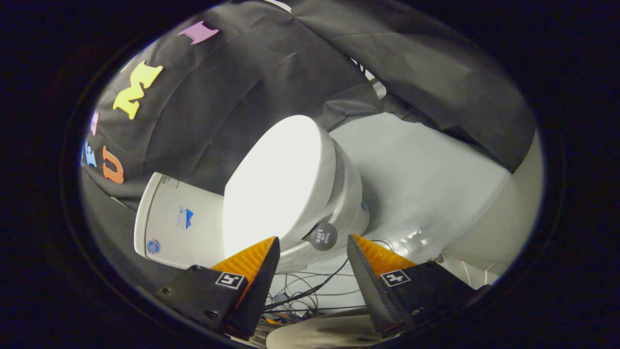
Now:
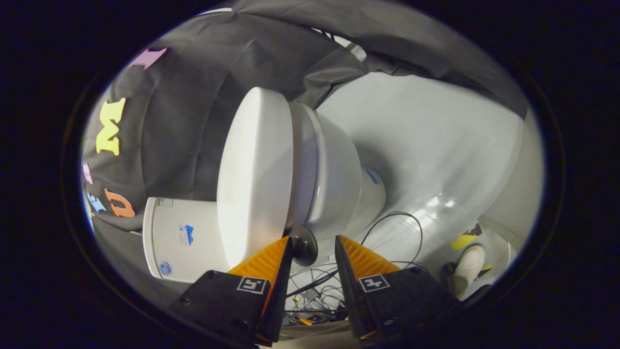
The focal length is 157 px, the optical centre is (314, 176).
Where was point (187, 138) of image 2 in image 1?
[202, 127]
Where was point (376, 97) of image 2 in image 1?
[383, 137]
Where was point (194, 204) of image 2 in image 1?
[200, 192]
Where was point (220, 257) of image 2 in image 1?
[215, 247]
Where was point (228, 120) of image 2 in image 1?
[246, 123]
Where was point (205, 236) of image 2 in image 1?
[204, 225]
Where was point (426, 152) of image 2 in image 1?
[411, 191]
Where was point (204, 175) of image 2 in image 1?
[203, 166]
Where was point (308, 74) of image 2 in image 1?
[330, 100]
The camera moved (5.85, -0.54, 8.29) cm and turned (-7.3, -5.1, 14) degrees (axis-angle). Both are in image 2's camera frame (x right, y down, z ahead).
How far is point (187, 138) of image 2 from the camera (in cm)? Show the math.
Same point in image 1: (202, 127)
Lens distortion: too large to triangulate
Estimated depth: about 64.0 cm
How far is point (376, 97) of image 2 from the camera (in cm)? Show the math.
Same point in image 1: (383, 137)
Lens distortion: too large to triangulate
Estimated depth: about 50.6 cm
